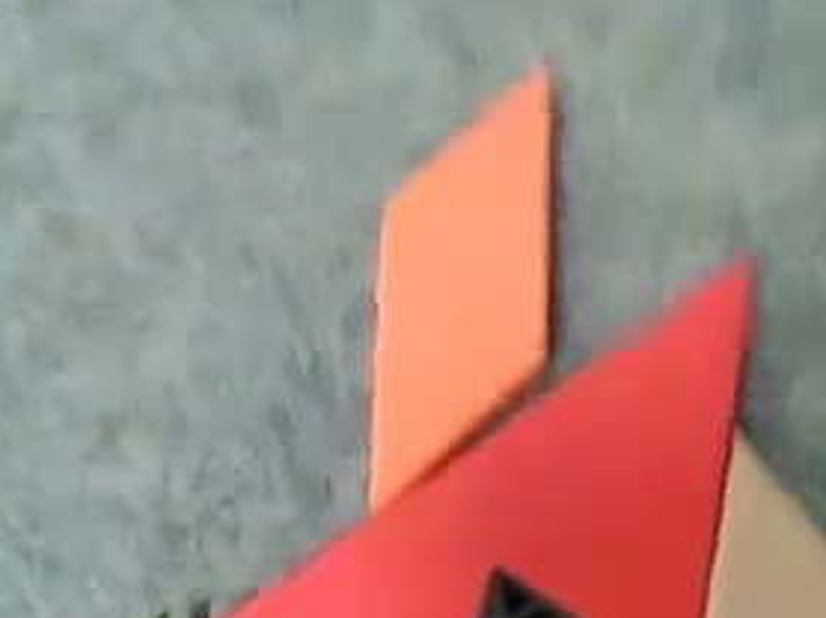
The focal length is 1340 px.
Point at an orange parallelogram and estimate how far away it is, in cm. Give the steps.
Position in the image: (464, 289)
Edges: (377, 285), (555, 291)
Apparent size = √((555 − 377)² + (291 − 285)²) = 178 px
Real size ≈ 2.5 cm
Distance = focal length × real size / apparent size = 1340 × 2.5 / 178 = 18.8 cm
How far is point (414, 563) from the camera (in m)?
0.183
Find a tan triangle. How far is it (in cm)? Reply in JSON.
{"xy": [785, 610], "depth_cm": 17.1}
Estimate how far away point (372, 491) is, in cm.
18.6
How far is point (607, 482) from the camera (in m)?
0.179
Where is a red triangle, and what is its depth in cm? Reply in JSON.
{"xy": [577, 503], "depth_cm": 17.9}
